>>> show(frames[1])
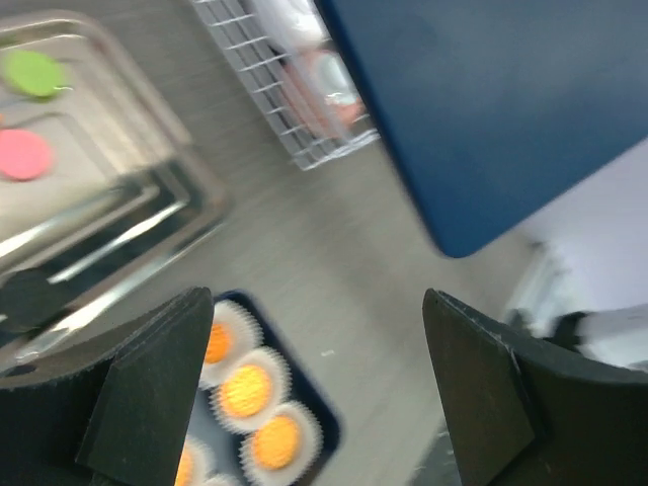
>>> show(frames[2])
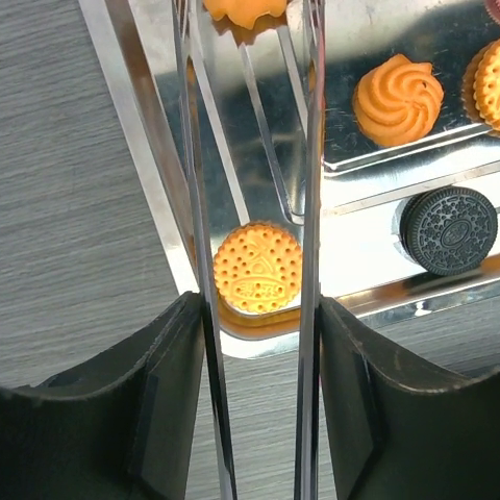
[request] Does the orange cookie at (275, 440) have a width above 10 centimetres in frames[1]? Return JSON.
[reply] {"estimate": false}
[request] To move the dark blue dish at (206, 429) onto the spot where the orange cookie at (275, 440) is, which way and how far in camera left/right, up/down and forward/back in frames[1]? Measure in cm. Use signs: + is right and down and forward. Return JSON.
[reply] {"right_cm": 6.0, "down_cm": 2.4, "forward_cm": 2.9}
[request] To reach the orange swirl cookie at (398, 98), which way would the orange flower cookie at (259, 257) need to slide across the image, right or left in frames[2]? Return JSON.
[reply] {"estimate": "right"}
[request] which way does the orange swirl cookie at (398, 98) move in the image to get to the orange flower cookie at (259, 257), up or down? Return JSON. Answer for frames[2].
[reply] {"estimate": "down"}
